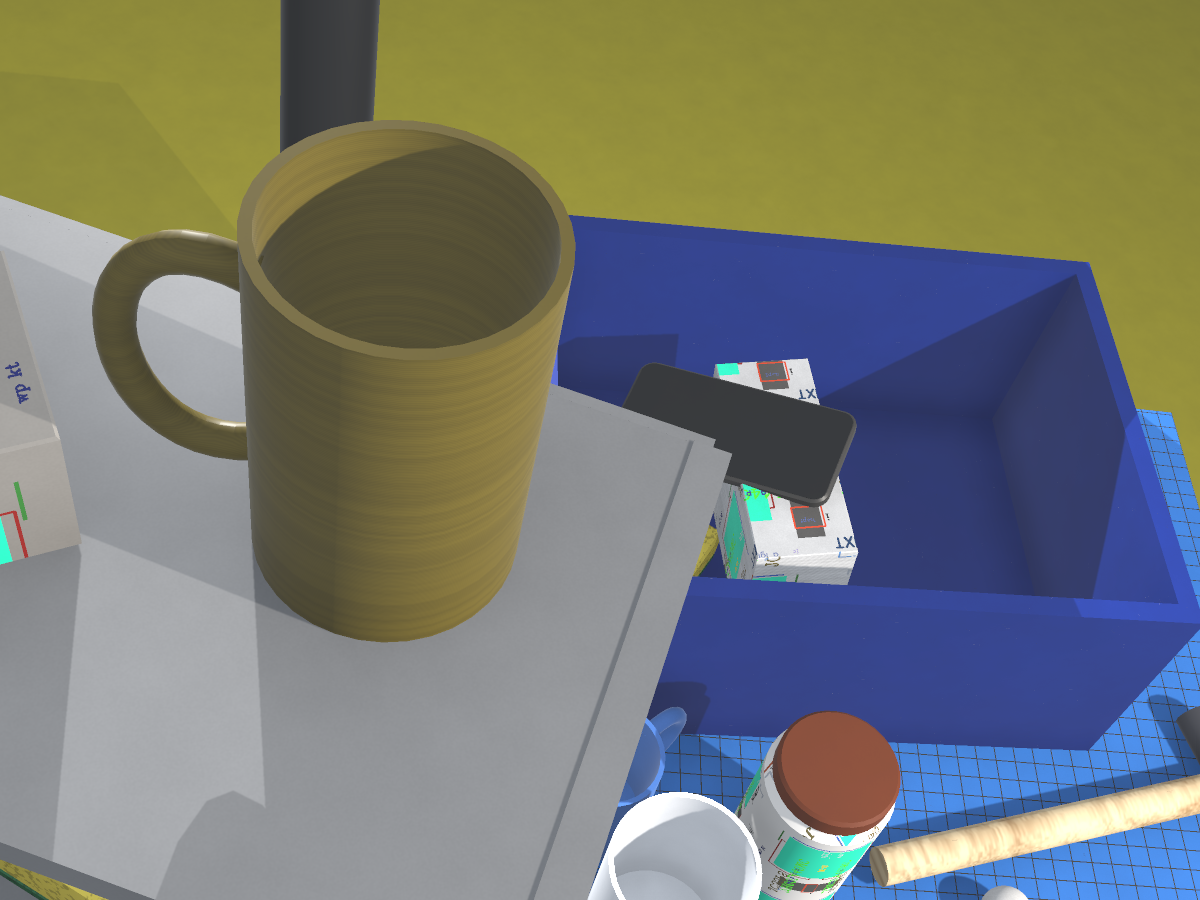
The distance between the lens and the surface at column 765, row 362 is 1.02 metres.
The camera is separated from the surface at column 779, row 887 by 0.89 metres.
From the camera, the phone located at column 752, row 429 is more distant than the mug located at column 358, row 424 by 0.66 metres.
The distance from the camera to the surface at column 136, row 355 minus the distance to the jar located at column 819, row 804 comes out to -0.47 metres.
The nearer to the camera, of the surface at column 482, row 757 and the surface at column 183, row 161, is the surface at column 482, row 757.
